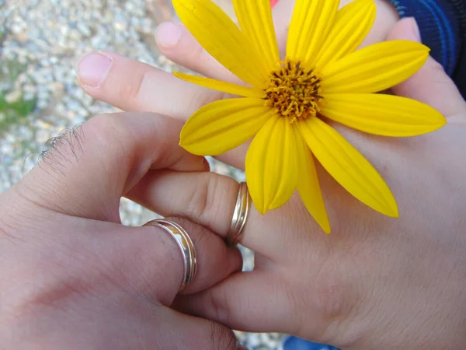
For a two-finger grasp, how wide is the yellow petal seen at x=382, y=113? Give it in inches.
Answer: 0.4in.
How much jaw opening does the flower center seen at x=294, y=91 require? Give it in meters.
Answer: 0.017m.
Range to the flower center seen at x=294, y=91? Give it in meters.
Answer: 0.201m.
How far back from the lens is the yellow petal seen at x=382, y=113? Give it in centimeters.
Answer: 19.1cm.
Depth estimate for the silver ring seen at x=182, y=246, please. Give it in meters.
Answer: 0.194m.
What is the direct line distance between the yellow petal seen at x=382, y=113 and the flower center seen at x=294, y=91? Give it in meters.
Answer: 0.027m.
